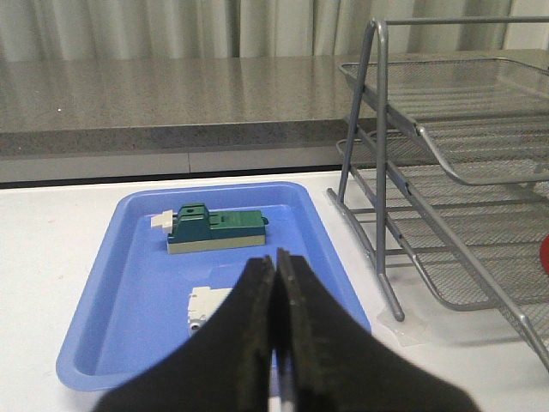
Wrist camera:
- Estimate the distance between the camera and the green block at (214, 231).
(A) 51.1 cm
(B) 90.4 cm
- (A) 51.1 cm
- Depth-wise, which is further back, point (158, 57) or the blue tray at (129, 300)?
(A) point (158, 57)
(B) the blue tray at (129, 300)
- (A) point (158, 57)
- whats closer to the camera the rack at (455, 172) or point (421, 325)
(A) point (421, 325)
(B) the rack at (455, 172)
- (B) the rack at (455, 172)
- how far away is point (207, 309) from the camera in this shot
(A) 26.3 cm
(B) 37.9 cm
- (B) 37.9 cm
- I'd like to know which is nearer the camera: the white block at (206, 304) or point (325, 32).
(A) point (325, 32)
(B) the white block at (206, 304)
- (B) the white block at (206, 304)
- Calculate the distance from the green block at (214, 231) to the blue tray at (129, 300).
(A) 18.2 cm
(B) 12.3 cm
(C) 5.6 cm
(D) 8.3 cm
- (B) 12.3 cm
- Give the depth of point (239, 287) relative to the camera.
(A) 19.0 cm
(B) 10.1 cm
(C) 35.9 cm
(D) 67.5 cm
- (B) 10.1 cm
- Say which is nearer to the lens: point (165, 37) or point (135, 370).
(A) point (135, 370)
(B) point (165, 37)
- (A) point (135, 370)
